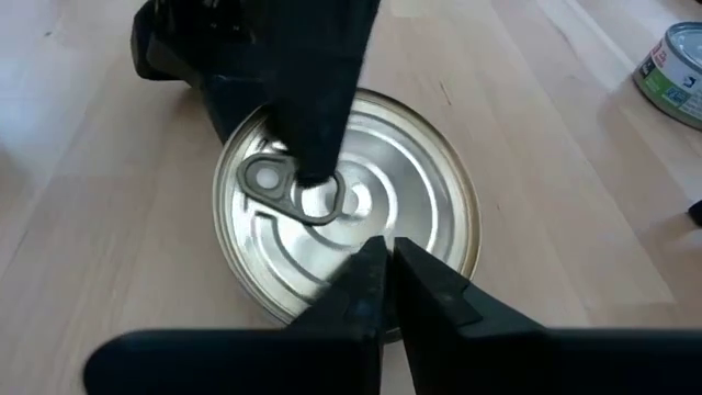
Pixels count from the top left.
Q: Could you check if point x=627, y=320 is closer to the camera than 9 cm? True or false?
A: False
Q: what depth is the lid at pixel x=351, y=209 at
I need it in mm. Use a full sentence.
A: The camera sees the lid at pixel x=351, y=209 at a depth of 119 mm.
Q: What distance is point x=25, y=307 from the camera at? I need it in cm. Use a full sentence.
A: In camera coordinates, point x=25, y=307 has a depth of 11.6 cm.
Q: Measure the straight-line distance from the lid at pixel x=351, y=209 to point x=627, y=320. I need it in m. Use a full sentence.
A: distance from the lid at pixel x=351, y=209 to point x=627, y=320 is roughly 0.120 m
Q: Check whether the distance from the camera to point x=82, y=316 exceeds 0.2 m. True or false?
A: False
